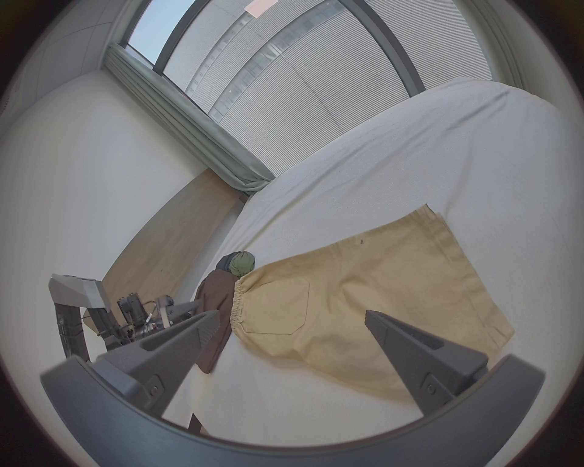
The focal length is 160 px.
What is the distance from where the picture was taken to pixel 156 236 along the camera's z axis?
0.788 m

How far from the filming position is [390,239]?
0.239m

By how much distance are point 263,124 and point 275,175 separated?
0.455 meters

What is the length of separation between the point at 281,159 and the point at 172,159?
0.939 m

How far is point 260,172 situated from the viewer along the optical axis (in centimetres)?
130.4

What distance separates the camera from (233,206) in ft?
4.547

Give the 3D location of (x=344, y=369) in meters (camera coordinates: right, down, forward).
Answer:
(0.068, 0.171, 0.155)

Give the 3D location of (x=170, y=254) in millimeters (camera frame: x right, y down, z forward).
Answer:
(-743, 128, 818)

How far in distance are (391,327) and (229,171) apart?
1411 millimetres

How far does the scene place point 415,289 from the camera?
177 millimetres

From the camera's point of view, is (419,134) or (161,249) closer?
(419,134)

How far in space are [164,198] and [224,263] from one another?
0.804m

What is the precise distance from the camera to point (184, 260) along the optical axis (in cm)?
87.3

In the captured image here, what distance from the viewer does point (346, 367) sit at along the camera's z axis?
15.5 centimetres

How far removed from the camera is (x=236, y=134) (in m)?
1.162

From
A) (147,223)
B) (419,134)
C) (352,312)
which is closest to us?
(352,312)

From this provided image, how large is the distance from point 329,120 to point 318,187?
780mm

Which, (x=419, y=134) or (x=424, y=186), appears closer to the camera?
(x=424, y=186)

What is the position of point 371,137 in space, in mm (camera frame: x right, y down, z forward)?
(358, -428, 587)

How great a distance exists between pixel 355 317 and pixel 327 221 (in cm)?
26.4

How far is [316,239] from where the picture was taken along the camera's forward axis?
40.7 cm

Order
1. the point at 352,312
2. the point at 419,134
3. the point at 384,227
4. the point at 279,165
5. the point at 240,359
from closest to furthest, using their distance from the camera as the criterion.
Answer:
the point at 352,312
the point at 384,227
the point at 240,359
the point at 419,134
the point at 279,165

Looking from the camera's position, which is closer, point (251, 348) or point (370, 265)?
point (370, 265)
